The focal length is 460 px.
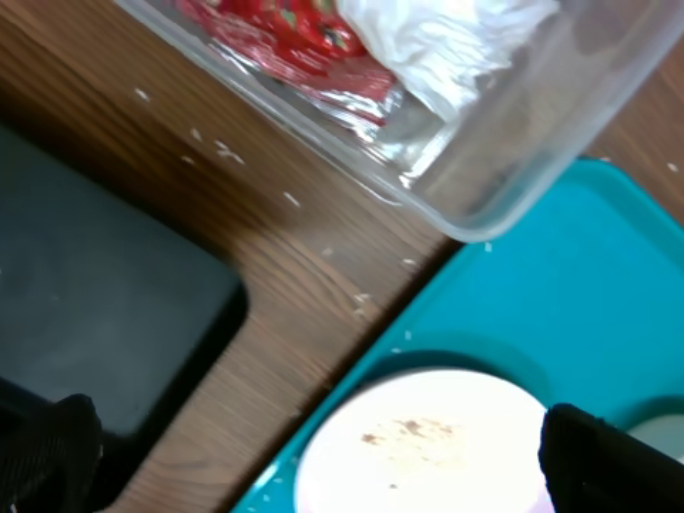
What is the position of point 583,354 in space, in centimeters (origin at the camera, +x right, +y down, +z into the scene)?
(16.5, 6.7, 32.2)

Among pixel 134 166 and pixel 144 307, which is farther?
pixel 144 307

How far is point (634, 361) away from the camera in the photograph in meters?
0.328

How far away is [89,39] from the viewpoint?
0.774ft

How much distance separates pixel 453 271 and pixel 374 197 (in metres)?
0.068

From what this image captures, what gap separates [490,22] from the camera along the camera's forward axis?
0.767ft

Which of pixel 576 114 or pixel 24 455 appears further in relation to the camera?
pixel 576 114

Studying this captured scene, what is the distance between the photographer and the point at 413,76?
0.215 meters

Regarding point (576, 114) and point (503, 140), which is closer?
point (576, 114)

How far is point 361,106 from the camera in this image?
0.234 metres

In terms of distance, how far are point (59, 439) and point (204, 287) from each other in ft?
0.671

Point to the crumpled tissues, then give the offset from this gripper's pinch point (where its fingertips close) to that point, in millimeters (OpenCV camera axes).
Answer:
(456, 42), offset (59, -135, 126)

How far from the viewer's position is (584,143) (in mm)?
173

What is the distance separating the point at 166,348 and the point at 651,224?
0.313 m

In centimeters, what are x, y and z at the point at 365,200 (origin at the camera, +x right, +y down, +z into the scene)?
(1.4, -3.3, 27.7)

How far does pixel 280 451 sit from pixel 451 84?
258 mm

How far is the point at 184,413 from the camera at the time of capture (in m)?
0.305

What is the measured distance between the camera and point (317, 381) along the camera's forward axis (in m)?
0.309

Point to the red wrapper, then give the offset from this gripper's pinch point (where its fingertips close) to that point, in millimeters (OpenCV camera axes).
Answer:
[278,33], offset (-25, -140, 123)
